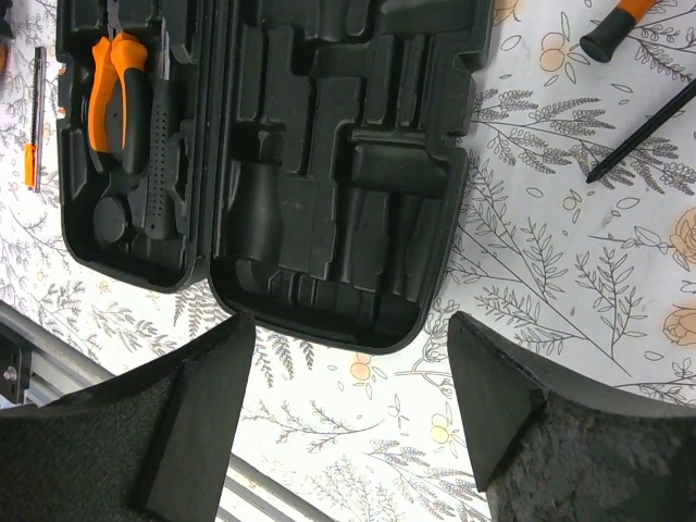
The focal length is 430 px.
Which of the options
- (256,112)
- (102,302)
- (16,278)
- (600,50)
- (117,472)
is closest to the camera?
(117,472)

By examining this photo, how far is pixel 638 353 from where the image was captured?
0.19 meters

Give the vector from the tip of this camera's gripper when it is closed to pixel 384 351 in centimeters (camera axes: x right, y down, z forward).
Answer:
(1.7, 2.4, 6.3)

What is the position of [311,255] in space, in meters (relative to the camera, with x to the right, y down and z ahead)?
(-0.022, -0.006, 0.237)

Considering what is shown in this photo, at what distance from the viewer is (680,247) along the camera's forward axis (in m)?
0.18

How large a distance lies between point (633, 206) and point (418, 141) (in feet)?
0.34

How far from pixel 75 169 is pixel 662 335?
0.38 m

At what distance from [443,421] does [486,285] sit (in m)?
0.08

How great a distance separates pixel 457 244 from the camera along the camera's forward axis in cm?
22.6

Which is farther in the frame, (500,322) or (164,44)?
(164,44)

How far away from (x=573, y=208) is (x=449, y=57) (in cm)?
9.0

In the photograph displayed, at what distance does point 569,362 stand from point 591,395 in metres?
0.15

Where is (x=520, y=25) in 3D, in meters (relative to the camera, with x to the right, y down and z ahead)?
(0.080, -0.115, 0.201)

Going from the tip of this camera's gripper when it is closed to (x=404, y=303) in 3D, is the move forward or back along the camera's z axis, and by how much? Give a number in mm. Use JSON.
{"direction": "forward", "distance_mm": 79}

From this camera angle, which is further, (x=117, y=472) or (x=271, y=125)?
(x=271, y=125)

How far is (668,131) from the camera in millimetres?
180

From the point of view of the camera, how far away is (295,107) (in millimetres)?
230

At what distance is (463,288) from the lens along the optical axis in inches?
8.91

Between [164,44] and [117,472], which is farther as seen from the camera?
[164,44]

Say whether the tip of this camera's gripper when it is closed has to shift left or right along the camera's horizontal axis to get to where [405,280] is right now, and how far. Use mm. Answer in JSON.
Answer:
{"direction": "right", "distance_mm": 28}

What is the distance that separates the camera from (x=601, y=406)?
6.5cm

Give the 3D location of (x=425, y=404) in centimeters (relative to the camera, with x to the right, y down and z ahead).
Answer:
(4.2, 7.9, 24.3)

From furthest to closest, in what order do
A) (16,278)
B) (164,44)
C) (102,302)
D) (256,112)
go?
(16,278)
(102,302)
(164,44)
(256,112)

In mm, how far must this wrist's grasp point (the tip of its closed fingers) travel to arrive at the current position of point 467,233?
102

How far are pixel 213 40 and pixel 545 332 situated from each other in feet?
0.79

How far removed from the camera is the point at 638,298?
7.55 inches

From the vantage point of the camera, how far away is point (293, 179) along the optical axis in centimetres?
24.5
